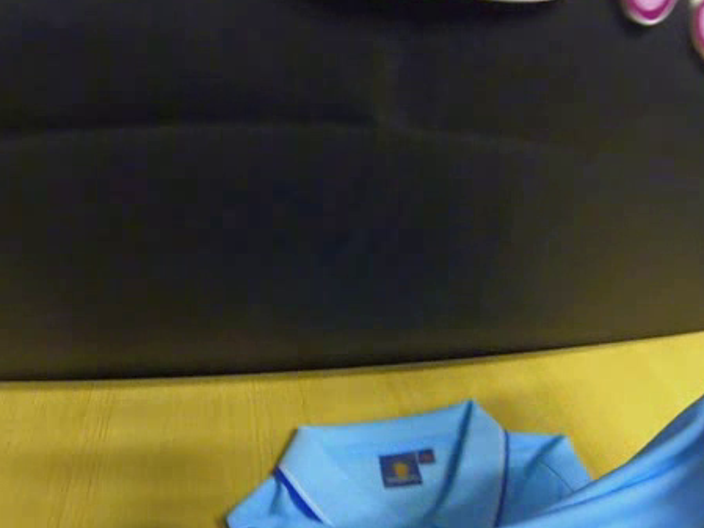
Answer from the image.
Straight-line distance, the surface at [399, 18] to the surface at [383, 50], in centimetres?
Estimated: 1.7 cm.
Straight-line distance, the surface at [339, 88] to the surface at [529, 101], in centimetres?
Estimated: 8.8 cm.
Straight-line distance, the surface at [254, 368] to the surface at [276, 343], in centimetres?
Estimated: 4.4 cm.
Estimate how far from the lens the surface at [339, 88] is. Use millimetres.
Approximately 188 mm.
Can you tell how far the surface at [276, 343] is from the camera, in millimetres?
The surface at [276, 343] sits about 331 mm away.
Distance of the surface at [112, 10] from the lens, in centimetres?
13.6 cm from the camera.
